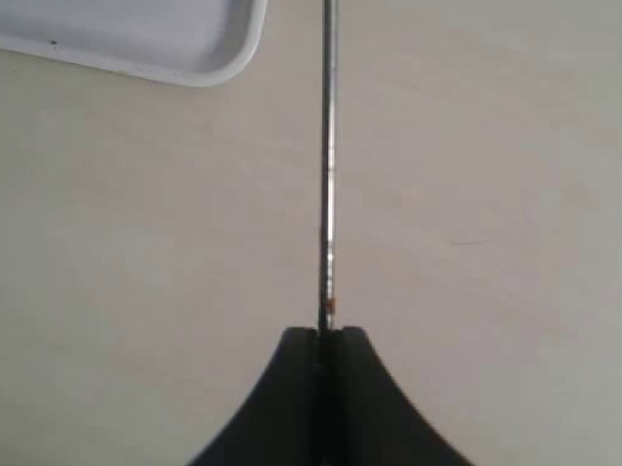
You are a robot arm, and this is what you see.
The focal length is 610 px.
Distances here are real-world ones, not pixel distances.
How far off is point [138, 169] from point [195, 335]? Answer: About 9.0 cm
Check whether the distance from the camera to point [195, 335] exceeds 20 cm. (Y/N) Answer: Y
How far away does point [283, 465] sit from the point where this was shot? Answer: About 7.3 cm
Tell me the distance from the camera to point [281, 138]. Answer: About 30.5 cm
Find the depth of point [244, 189]. Answer: About 30.8 cm
Judging from the image, how far is point [186, 367] from point [244, 189]? Answer: About 9.7 cm
the depth at point [269, 332]? Answer: About 31.6 cm
At what distance from the camera does point [186, 367] appear? Answer: About 31.8 cm
